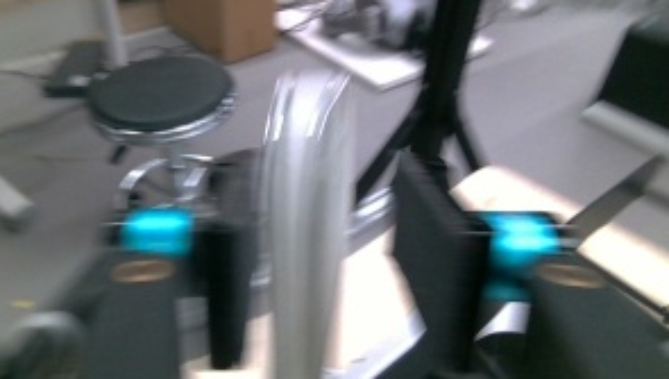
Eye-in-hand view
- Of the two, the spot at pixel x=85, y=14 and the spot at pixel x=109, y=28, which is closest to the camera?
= spot at pixel x=109, y=28
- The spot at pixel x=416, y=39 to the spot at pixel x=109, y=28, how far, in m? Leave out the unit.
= 1.41
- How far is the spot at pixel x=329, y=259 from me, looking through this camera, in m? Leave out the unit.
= 0.09
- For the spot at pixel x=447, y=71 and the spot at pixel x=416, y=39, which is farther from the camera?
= spot at pixel x=416, y=39
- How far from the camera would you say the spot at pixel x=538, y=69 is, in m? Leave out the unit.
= 2.34
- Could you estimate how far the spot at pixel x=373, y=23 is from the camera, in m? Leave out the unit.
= 2.34
